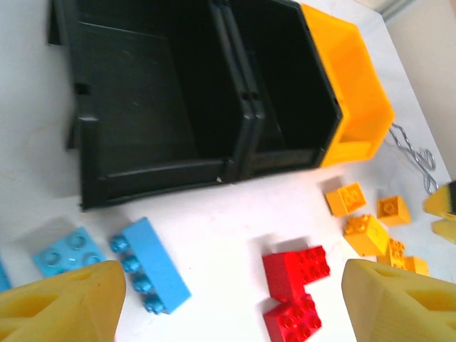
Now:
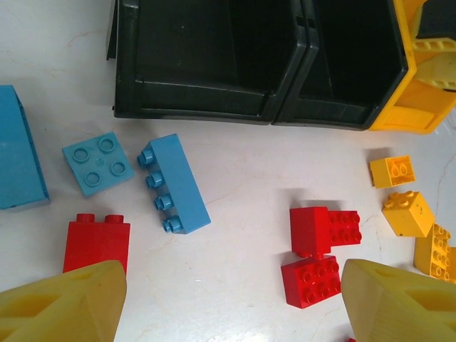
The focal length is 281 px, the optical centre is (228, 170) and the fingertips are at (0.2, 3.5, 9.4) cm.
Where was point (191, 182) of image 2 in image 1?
[167, 261]
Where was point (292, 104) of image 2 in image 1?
[249, 162]
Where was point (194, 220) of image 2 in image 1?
[175, 298]
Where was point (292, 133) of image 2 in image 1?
[252, 183]
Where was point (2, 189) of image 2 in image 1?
out of view
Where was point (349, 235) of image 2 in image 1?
[319, 270]
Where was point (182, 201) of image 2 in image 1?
[161, 282]
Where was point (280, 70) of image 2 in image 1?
[233, 139]
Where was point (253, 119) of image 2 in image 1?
[215, 184]
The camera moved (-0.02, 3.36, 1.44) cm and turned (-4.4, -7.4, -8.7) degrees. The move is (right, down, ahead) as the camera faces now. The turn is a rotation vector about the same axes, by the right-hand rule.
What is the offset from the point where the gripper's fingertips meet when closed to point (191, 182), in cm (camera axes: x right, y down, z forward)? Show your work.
Match in image 1: (167, 261)
Lens distortion: small
Without the rotation = (167, 261) rotated by (4.4, 7.4, 8.7) degrees = (194, 229)
Parallax in y = 229 - 182 = 47 px
Pixels from centre = 229 - 170 = 59 px
Depth = (focal length * move down - pixels from centre * move ahead) / parallax = (281 * 3.36 - 59 * 1.44) / 47 = (944.16 - 84.96) / 47 = 859.2 / 47 = 18.3 cm
Right of the camera = (x - centre x) * depth / focal length = (191 - 228) * 18.3 / 281 = -2.4 cm
Down from the camera = (y - centre y) * depth / focal length = (182 - 170) * 18.3 / 281 = 0.8 cm
Offset = (right, down, depth) - fingertips = (-2.4, 0.8, 18.3) - (0.2, 3.5, 9.4) = (-2.6, -2.7, 8.9) cm
Would the fingertips close on that exact spot? no
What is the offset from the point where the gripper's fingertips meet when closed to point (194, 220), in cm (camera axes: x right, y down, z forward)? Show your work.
Match in image 1: (175, 298)
Lens distortion: small
Without the rotation = (175, 298) rotated by (4.4, 7.4, 8.7) degrees = (197, 264)
Parallax in y = 264 - 220 = 44 px
Pixels from centre = 264 - 170 = 94 px
Depth = (focal length * move down - pixels from centre * move ahead) / parallax = (281 * 3.36 - 94 * 1.44) / 44 = (944.16 - 135.36) / 44 = 808.8 / 44 = 18.4 cm
Right of the camera = (x - centre x) * depth / focal length = (194 - 228) * 18.4 / 281 = -2.2 cm
Down from the camera = (y - centre y) * depth / focal length = (220 - 170) * 18.4 / 281 = 3.3 cm
Offset = (right, down, depth) - fingertips = (-2.2, 3.3, 18.4) - (0.2, 3.5, 9.4) = (-2.4, -0.2, 9.0) cm
Would the fingertips close on that exact spot? no
